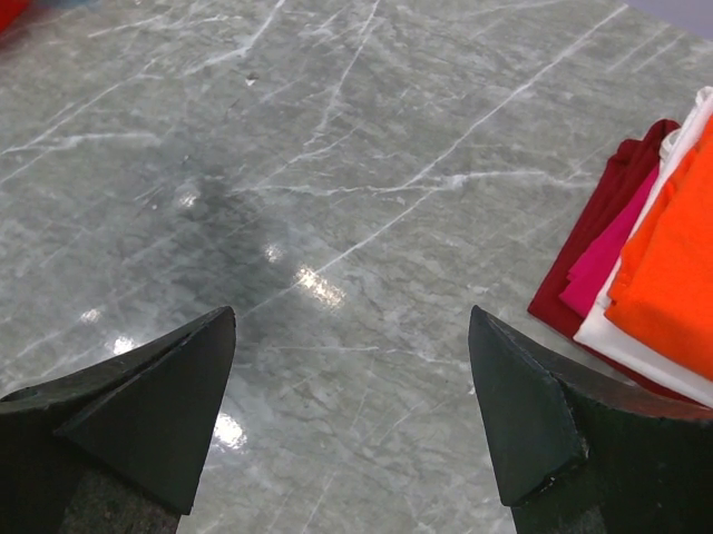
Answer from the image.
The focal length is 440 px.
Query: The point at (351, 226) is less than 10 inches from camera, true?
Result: no
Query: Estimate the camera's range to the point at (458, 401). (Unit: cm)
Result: approximately 34.9 centimeters
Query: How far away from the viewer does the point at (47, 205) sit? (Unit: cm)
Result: approximately 41.7 centimeters
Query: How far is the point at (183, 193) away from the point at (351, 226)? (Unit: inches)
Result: approximately 6.5 inches
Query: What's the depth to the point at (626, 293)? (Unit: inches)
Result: approximately 10.6 inches
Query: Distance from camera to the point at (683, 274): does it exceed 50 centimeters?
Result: no
